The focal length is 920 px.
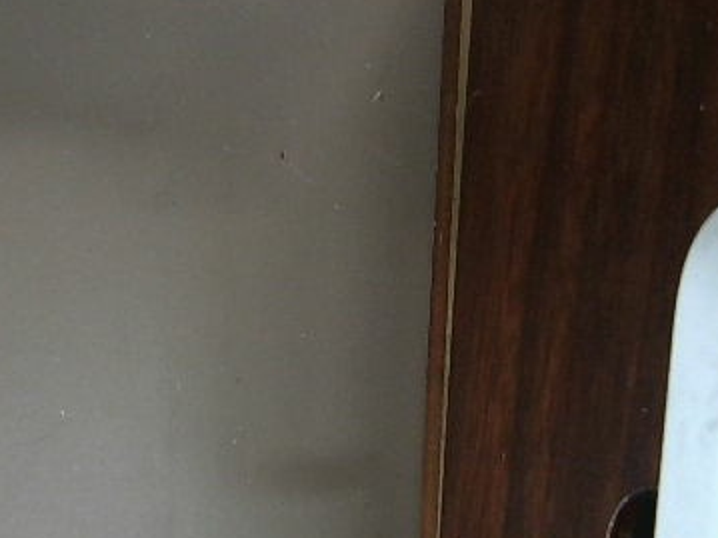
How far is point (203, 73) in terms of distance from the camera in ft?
0.887

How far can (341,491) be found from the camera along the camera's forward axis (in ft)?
0.981

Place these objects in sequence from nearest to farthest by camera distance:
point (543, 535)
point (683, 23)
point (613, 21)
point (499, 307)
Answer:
point (683, 23) → point (613, 21) → point (543, 535) → point (499, 307)

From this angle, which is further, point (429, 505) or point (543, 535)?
point (429, 505)

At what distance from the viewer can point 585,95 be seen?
0.233m

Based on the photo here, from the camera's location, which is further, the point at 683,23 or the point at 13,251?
the point at 13,251

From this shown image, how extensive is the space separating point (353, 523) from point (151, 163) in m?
0.133

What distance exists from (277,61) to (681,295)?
0.165m

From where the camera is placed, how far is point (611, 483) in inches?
8.74

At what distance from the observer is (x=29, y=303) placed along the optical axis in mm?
256

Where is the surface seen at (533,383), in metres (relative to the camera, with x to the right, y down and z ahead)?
(0.048, 0.031, 0.252)

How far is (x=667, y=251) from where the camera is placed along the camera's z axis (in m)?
0.206

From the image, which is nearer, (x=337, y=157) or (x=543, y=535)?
(x=543, y=535)

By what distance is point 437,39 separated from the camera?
299 millimetres

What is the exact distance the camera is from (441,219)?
0.300 m

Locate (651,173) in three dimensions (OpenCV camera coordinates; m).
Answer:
(0.066, -0.021, 0.211)

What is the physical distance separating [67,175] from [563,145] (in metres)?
0.134

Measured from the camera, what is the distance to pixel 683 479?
0.147 metres

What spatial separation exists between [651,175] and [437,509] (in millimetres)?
139

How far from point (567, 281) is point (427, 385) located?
8.3cm

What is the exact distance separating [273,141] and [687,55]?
0.406 feet

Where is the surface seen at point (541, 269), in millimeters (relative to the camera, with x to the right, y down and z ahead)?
(49, 0, 249)

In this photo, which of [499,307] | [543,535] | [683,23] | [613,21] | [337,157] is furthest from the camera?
[337,157]
